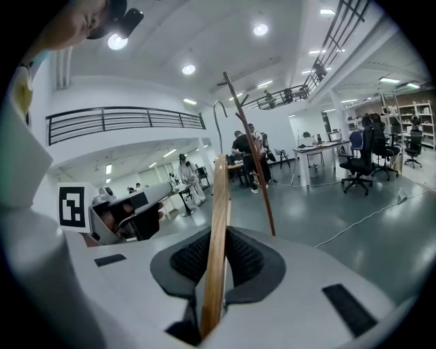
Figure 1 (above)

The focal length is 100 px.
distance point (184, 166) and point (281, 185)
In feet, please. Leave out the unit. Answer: 9.7
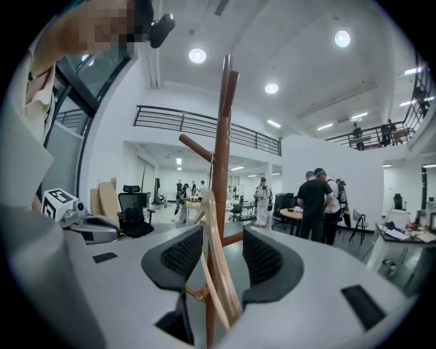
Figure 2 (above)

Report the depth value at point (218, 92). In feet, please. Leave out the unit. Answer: 12.7
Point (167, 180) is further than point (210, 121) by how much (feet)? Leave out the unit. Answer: 7.9
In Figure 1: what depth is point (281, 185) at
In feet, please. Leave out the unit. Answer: 8.8
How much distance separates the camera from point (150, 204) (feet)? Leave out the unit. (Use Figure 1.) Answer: 0.5
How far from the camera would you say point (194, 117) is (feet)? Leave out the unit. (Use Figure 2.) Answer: 11.9
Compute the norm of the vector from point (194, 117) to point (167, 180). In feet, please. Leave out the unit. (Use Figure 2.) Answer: 14.7
